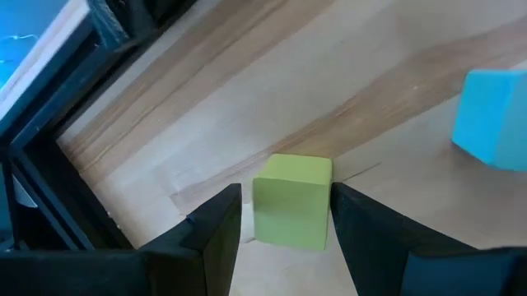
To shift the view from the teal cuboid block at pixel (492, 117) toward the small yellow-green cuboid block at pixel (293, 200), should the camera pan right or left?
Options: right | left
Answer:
left
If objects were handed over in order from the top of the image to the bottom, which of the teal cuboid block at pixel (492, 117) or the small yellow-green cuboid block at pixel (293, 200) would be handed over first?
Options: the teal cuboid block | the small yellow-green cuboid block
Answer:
the teal cuboid block
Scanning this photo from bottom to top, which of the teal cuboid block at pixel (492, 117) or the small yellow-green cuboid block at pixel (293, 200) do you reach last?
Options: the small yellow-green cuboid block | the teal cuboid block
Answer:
the teal cuboid block
